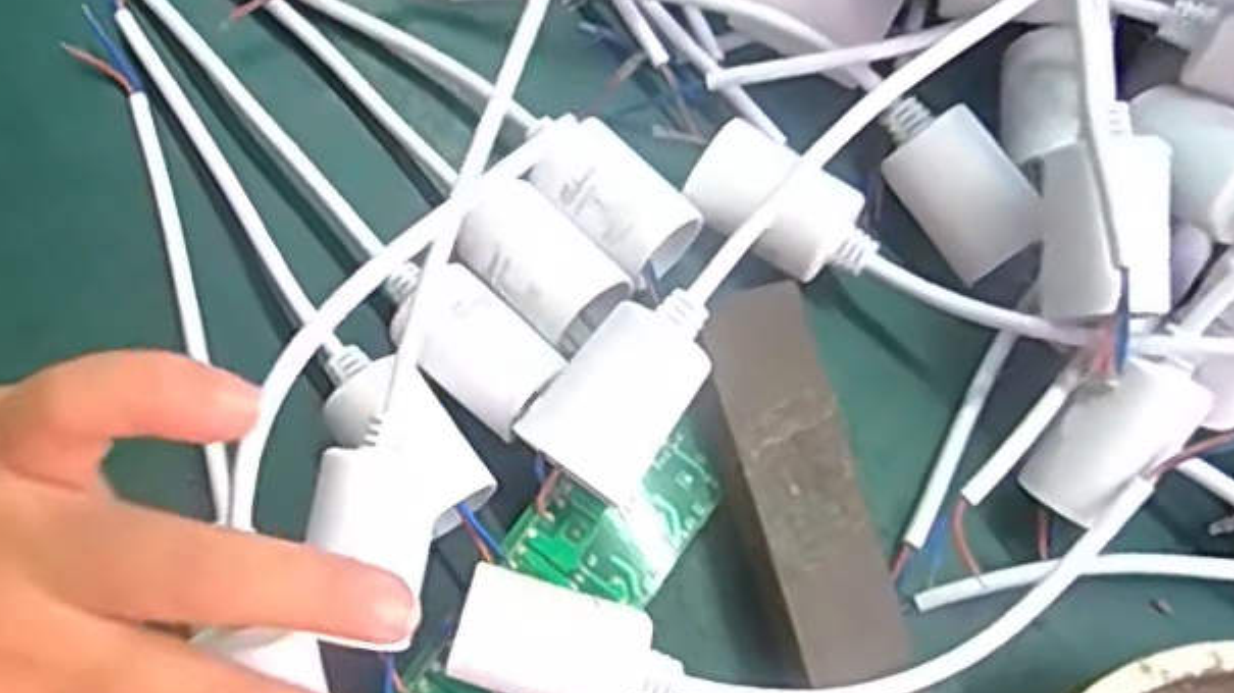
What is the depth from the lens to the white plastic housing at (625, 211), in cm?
32.1
